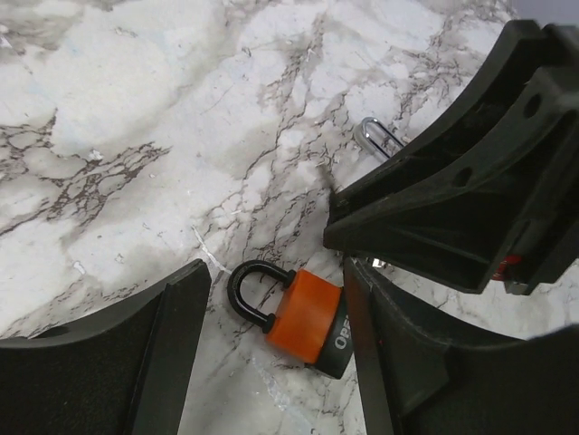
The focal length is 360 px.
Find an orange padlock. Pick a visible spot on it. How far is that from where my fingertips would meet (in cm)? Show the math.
Where the fingertips would meet: pixel (275, 266), depth ≈ 14.9 cm
Orange padlock: pixel (308, 326), depth ≈ 17.7 cm
Forward = object depth - fingertip depth = 17.7 - 14.9 = 2.8 cm
Right of the fingertips ≈ 1.5 cm
Down from the fingertips ≈ 3.3 cm
Distance = √(forward² + right² + down²) = √(2.8² + 1.5² + 3.3²) = 4.6 cm
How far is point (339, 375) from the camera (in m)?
0.177
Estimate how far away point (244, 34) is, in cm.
25.8
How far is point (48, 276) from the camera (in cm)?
15.6
